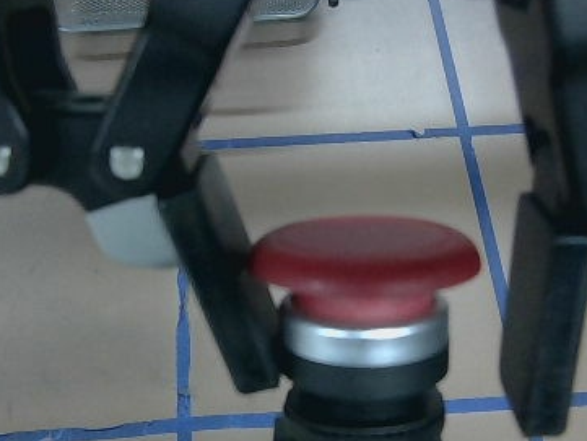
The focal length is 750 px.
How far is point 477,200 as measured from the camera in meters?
0.609

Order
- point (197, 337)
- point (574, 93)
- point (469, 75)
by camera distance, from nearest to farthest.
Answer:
point (574, 93) → point (197, 337) → point (469, 75)

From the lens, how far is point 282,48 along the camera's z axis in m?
0.693

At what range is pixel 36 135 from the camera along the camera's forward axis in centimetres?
11.2

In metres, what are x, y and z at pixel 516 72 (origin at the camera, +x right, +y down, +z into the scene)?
(0.034, -0.023, 0.116)

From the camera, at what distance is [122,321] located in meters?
0.552

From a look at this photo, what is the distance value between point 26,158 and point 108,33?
620 millimetres

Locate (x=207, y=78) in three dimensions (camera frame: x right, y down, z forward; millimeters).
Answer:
(-12, -20, 108)

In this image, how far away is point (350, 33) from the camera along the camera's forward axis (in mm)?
703

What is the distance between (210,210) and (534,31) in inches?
2.11

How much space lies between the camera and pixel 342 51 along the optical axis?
2.266 feet

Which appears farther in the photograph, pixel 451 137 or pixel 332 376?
pixel 451 137

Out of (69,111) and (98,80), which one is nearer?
(69,111)

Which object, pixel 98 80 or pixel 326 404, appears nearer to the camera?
pixel 326 404

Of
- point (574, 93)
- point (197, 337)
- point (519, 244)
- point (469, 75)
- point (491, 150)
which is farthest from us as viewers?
point (469, 75)

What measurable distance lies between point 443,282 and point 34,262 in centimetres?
51.1

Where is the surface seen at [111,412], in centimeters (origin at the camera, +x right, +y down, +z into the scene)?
(-12.6, 13.3, 51.7)

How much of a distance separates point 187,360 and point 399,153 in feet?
0.808

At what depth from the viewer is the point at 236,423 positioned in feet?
1.683

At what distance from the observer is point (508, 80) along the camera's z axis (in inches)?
26.56

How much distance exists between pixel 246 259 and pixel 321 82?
565 mm

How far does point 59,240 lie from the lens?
58.7 centimetres

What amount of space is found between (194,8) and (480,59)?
0.623 meters
